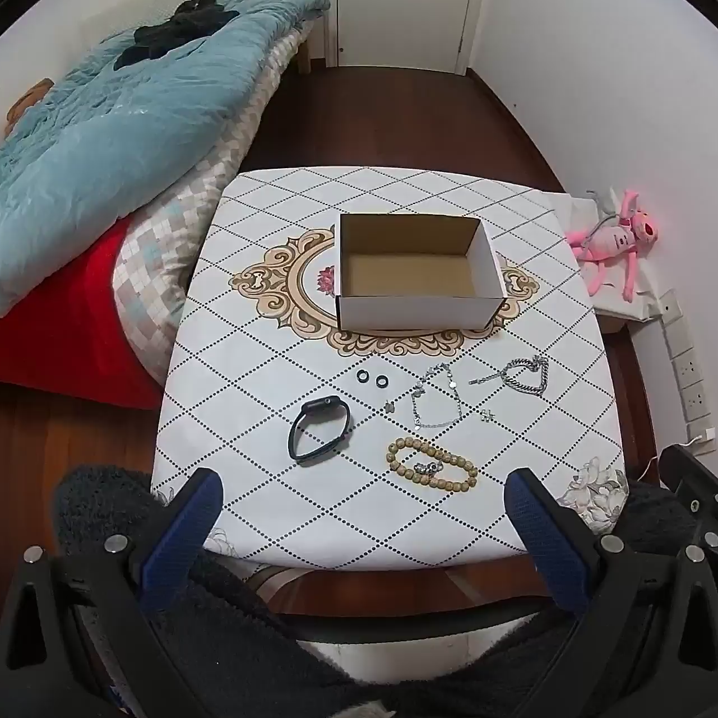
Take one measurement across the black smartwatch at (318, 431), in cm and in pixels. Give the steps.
True size ≈ 5.6 cm
Edge pixels: (306, 401), (327, 452)
Size in the image = √((327 - 306)² + (452 - 401)²) = 55 px
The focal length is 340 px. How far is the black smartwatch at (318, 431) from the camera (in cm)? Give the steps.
Depth = focal length × true size / size in the image = 340 × 5.6 / 55 = 34.6 cm
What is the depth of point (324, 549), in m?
0.310
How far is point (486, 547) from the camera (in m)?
0.311
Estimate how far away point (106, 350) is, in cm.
42.5
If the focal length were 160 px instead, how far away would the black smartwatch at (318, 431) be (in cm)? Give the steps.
Depth = focal length × true size / size in the image = 160 × 5.6 / 55 = 16.3 cm
